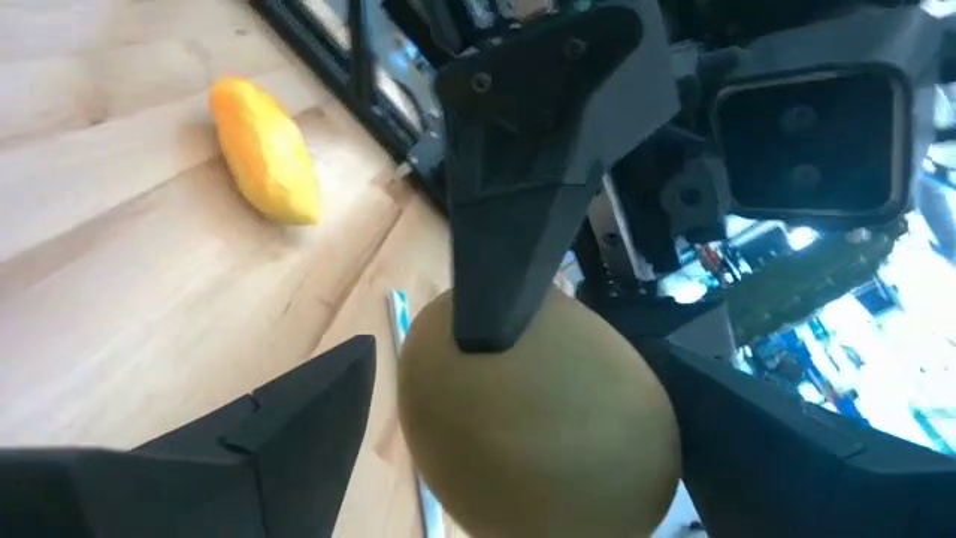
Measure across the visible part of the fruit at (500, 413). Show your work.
True size ≈ 5.1 cm
Endpoints: (401, 413), (672, 413)
Apparent size = 672 - 401 = 271 px
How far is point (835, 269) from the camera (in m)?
0.45
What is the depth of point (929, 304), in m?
3.86
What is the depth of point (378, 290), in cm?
40.8
